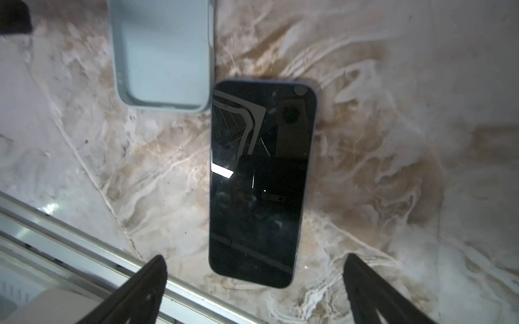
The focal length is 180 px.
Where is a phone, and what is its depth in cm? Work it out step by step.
Position in the image: (262, 112)
Endpoints: (240, 279), (266, 81)
Size in pixels = sqrt((266 - 240)**2 + (279 - 81)**2) = 200 px
Real size ~ 14.5 cm
Distance from the camera = focal length * real size / size in pixels = 180 * 14.5 / 200 = 13.1 cm
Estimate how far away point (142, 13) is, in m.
0.13
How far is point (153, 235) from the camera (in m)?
0.17
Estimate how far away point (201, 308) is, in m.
0.17
